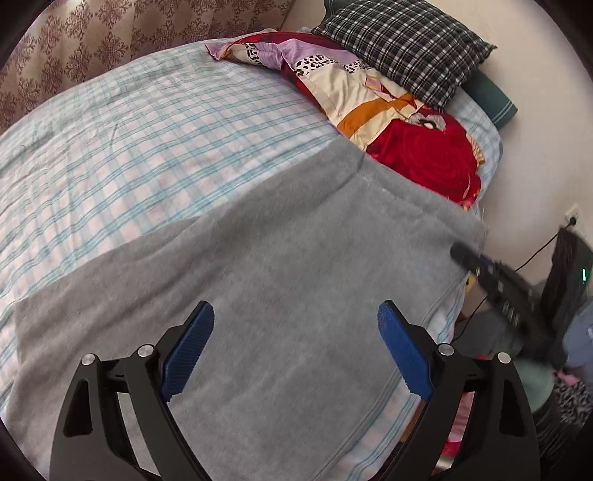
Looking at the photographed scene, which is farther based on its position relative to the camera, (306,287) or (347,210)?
(347,210)

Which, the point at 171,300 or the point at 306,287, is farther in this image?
the point at 306,287

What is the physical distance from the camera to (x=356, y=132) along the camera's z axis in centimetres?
32.9

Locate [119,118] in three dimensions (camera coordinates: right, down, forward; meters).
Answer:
(-0.266, -0.191, 0.232)

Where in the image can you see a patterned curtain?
(93, 37)

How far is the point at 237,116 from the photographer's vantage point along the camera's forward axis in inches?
11.66

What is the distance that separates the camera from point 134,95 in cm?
26.2

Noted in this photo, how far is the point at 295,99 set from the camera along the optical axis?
0.364 m

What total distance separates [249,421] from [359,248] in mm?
196

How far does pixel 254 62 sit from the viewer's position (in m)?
0.373

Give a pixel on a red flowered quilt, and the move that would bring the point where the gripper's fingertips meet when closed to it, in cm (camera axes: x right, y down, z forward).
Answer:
[426, 159], offset (21.4, -17.0, 17.5)

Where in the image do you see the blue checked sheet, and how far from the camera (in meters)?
(130, 148), 0.219 meters

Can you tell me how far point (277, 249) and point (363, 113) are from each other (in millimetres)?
284

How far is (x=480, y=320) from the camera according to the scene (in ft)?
2.738

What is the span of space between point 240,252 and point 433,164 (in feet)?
1.050

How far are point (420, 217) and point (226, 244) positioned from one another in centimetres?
23.2

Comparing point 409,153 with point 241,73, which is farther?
point 241,73

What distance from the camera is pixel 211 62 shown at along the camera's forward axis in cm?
35.9

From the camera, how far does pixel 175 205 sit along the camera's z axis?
0.212 meters

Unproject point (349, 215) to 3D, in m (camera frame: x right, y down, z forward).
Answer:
(0.063, -0.032, 0.253)

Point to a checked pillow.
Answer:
[400, 41]
